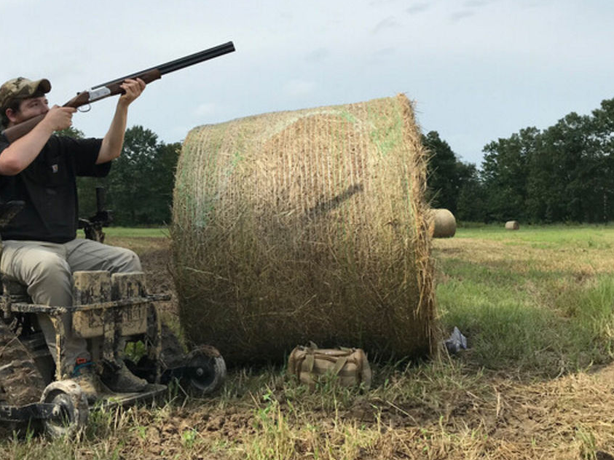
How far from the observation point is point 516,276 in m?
10.5

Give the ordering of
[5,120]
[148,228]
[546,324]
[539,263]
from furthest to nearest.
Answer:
[148,228], [539,263], [546,324], [5,120]

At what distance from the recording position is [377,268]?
15.8ft

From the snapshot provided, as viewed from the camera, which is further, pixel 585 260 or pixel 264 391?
pixel 585 260

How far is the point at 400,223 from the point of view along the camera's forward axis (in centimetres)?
478

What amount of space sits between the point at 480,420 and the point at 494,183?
75.3m

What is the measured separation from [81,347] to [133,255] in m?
0.75

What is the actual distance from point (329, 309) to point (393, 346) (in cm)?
58

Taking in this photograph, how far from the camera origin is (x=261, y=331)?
5.11 meters

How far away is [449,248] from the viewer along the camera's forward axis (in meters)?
18.5

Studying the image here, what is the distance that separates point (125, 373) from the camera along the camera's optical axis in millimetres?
4157

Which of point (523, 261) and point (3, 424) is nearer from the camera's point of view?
point (3, 424)

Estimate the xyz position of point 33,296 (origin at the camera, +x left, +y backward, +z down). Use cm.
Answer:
(152, -393, 37)

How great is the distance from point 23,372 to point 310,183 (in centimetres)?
224

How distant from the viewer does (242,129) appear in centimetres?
548

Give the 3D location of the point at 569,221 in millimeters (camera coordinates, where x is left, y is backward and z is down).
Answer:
(-20231, -55245, -649)

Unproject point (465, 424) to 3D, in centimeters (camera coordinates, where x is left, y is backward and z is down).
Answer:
(-85, -384, 105)

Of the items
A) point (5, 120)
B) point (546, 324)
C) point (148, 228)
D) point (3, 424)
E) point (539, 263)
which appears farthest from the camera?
point (148, 228)

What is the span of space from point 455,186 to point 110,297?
67.6m

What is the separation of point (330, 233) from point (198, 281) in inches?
40.6

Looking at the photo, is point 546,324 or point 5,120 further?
point 546,324

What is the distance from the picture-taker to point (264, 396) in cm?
417

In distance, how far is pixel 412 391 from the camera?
14.6ft
